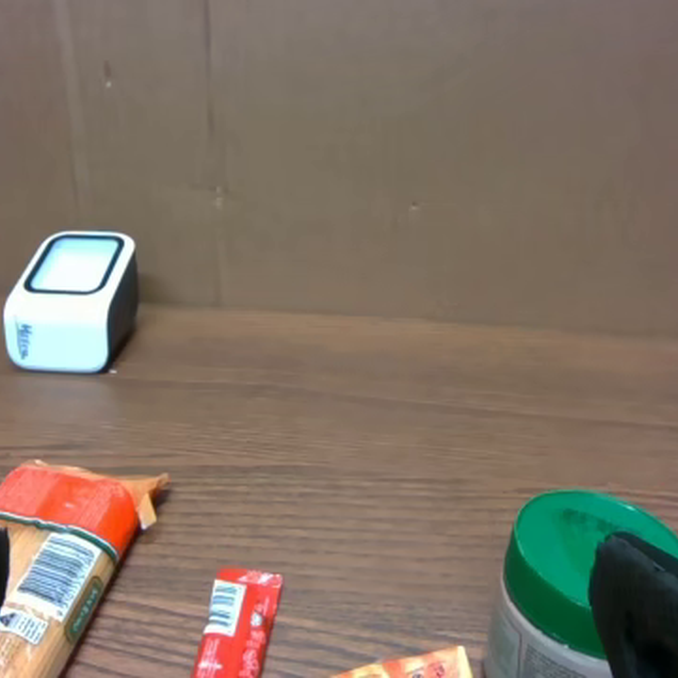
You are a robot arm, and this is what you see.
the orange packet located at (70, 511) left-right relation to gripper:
left
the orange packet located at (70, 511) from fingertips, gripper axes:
123 mm to the left, then 146 mm down, then 181 mm forward
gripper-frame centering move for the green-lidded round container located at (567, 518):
105 mm to the right, then 96 mm down
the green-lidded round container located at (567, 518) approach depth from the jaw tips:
119 mm
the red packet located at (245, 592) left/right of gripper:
left
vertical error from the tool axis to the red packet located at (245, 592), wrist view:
170 mm down
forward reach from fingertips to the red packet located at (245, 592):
151 mm
